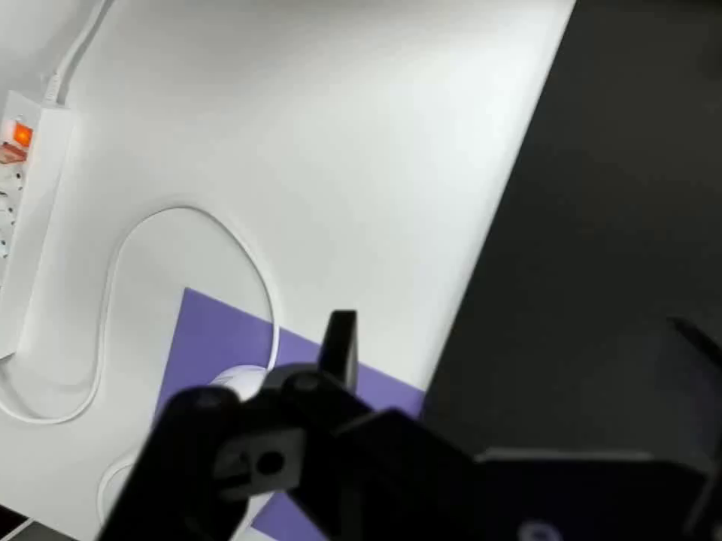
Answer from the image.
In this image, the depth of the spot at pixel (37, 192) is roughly 63.9 centimetres.
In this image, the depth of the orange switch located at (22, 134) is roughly 60.8 centimetres.
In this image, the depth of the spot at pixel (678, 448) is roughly 49.8 centimetres.
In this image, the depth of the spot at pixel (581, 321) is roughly 50.2 centimetres.
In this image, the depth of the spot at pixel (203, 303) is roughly 62.7 centimetres.
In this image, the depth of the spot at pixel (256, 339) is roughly 61.4 centimetres.
